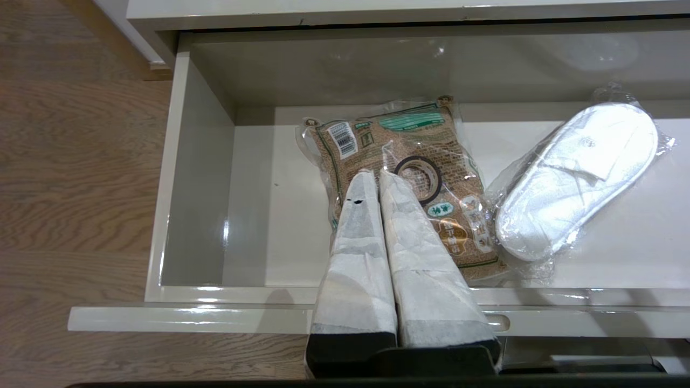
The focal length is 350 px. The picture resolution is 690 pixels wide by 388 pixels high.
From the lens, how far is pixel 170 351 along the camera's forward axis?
33.34 inches

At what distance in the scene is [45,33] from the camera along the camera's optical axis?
111.7 centimetres

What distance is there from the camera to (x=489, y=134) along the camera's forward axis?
52.0cm

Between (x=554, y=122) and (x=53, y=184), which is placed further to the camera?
(x=53, y=184)

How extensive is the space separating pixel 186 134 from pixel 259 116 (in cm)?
16.7

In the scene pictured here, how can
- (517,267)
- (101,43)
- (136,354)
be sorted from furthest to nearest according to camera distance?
1. (101,43)
2. (136,354)
3. (517,267)

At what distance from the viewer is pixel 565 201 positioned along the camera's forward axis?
17.47 inches

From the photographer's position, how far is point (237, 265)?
0.488 m

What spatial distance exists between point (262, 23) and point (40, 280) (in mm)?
1000

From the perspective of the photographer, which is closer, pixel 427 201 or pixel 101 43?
pixel 427 201

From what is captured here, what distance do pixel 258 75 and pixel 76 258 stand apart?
32.44 inches

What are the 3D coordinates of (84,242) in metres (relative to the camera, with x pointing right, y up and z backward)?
(-0.688, -0.116, -0.935)

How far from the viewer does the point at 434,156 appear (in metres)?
0.460

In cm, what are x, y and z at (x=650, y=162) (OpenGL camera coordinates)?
(41.3, 4.9, -46.8)

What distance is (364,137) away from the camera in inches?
18.95

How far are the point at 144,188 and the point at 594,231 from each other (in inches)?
39.58

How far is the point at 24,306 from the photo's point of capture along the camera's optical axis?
3.023 feet

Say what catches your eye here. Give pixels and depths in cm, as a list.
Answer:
- black tape roll [418,178]: 45.4 cm
- open drawer [194,162]: 40.9 cm
- wrapped slipper [576,178]: 44.7 cm
